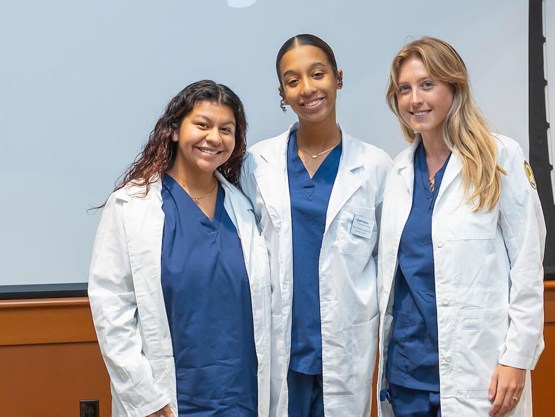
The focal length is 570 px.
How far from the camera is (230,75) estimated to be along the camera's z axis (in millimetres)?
2369

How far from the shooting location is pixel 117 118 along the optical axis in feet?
7.61

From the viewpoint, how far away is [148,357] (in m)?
1.42

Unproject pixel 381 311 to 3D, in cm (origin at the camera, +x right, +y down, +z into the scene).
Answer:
(29, 29, 156)

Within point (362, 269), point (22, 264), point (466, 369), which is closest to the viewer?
point (466, 369)

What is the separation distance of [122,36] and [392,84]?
1.23 metres

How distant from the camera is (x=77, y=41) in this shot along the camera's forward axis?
7.46 feet

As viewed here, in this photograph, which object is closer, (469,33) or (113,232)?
(113,232)

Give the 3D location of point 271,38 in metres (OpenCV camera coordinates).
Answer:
(-0.02, -0.72, 2.39)

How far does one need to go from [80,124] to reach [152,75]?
1.13 feet

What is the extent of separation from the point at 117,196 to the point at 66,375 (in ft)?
3.58

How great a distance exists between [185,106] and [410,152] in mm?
641

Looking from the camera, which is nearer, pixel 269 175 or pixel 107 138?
pixel 269 175

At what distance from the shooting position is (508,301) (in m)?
1.39

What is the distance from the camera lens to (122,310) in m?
1.42

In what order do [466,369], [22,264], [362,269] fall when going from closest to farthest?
[466,369]
[362,269]
[22,264]

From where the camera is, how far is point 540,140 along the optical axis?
2.57m

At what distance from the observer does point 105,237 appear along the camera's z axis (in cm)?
145

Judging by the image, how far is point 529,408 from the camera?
1.45 metres

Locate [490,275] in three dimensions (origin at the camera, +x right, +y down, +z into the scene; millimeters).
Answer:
(529, 166, 1378)

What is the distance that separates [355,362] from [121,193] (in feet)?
2.59

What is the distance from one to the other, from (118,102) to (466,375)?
5.50ft
